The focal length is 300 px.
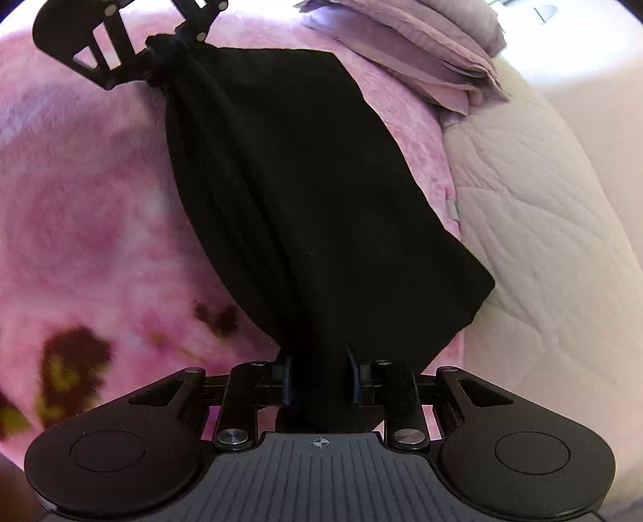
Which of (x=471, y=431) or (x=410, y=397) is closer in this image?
(x=471, y=431)

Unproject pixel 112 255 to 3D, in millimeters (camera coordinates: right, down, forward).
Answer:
(-108, -11, 130)

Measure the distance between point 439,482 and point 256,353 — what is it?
0.454 ft

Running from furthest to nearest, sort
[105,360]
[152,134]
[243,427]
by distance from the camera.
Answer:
1. [152,134]
2. [105,360]
3. [243,427]

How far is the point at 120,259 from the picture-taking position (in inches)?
5.21

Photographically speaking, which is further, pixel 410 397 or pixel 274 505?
pixel 410 397

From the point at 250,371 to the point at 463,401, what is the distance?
6.4 centimetres

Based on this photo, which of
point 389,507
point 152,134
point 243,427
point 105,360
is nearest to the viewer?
point 389,507

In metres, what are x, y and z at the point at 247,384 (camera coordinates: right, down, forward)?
(-0.020, 0.031, 0.081)

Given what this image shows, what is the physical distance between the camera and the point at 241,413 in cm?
6.6

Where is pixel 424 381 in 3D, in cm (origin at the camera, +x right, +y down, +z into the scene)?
(3.5, 3.4, 8.8)

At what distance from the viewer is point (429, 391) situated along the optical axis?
0.085m

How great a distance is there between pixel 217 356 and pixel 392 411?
0.364 feet

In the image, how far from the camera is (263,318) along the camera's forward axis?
142 millimetres

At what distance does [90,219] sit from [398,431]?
17.1 cm

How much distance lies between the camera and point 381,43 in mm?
448

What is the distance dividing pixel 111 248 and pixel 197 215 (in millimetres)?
52

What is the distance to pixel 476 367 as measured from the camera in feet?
0.891

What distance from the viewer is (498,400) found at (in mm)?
67

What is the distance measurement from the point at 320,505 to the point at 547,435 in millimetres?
52

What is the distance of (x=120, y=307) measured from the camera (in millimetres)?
126

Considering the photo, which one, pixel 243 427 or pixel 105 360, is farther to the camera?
pixel 105 360

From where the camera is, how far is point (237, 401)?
2.80 inches
